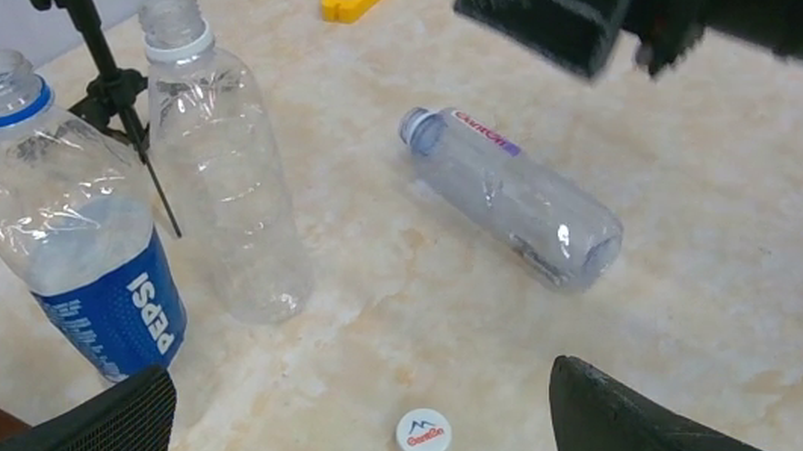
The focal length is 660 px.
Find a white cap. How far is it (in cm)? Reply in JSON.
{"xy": [425, 426], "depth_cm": 36.9}
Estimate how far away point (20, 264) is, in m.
0.265
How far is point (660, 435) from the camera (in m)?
0.100
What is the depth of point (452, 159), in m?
0.451
